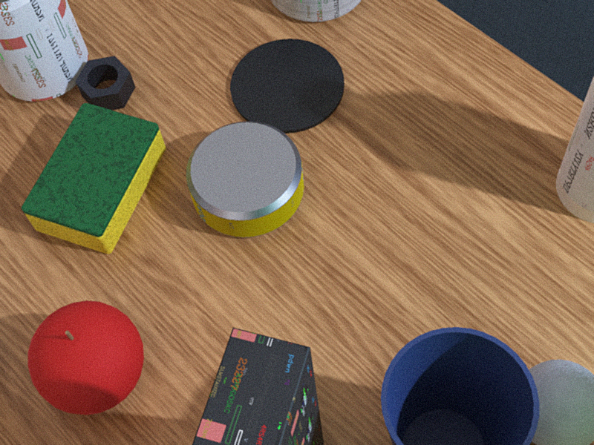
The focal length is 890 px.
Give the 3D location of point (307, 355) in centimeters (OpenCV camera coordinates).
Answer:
(0.5, 6.3, 42.1)

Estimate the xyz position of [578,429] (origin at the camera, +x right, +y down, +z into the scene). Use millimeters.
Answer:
(167, 123, 529)

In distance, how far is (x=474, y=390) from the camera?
0.55 meters

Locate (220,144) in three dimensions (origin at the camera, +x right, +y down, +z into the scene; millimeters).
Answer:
(-57, -58, 657)

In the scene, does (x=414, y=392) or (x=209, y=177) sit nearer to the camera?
(x=414, y=392)

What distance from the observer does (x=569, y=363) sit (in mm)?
550

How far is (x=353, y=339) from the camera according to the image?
0.61 meters

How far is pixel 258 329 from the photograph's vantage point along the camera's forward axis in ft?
2.04

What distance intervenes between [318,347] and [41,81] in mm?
307

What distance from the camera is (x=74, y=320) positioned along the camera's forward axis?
56.2 cm

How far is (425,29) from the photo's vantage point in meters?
0.74

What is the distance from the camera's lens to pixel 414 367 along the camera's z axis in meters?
0.52

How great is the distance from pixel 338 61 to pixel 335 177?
0.11 meters

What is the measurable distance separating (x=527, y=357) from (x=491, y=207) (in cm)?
11.8

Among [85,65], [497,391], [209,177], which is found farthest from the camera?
[85,65]

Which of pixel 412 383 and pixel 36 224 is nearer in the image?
pixel 412 383

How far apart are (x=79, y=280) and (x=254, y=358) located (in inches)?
10.57

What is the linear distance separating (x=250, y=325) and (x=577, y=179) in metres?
0.25

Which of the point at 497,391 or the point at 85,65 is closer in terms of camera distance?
the point at 497,391

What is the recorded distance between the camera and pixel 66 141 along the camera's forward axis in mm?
669

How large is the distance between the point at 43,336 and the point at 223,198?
158 millimetres

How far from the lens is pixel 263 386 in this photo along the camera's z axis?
0.41 metres

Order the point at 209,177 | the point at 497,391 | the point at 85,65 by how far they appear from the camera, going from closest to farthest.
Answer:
1. the point at 497,391
2. the point at 209,177
3. the point at 85,65
